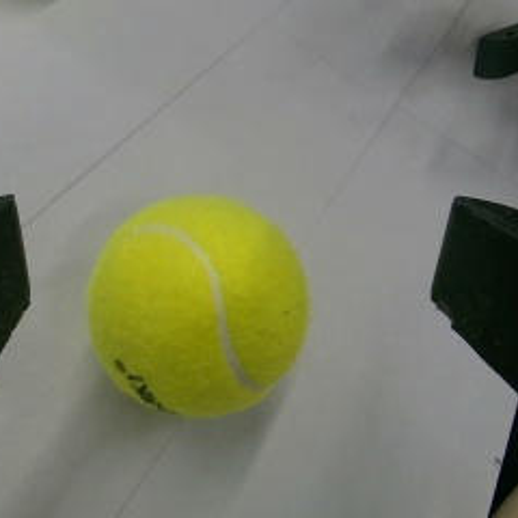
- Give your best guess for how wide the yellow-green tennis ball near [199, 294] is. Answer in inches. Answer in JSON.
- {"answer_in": 2.4}
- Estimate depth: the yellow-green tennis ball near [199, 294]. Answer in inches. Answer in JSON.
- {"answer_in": 4.5}
